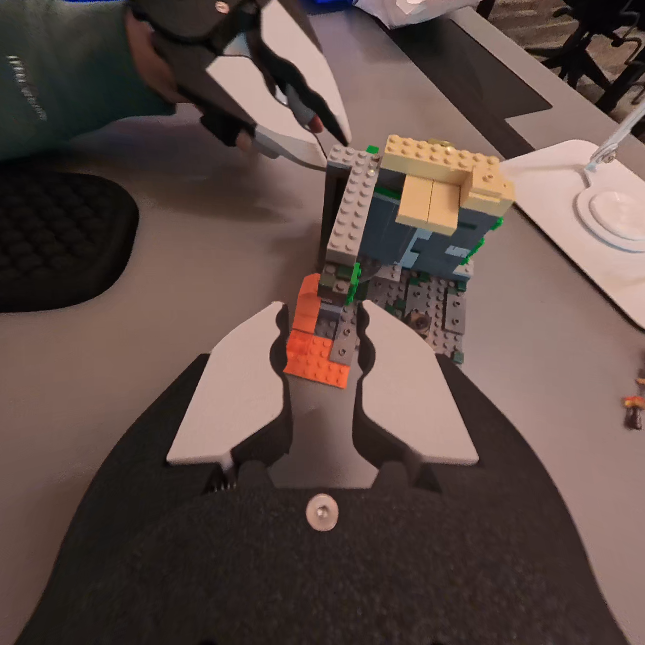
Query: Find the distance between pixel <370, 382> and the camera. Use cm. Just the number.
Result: 8.2
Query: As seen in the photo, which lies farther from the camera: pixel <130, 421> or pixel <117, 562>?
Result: pixel <130, 421>
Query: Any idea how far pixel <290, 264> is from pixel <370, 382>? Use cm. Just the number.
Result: 17.0
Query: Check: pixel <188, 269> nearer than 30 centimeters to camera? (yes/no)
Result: yes
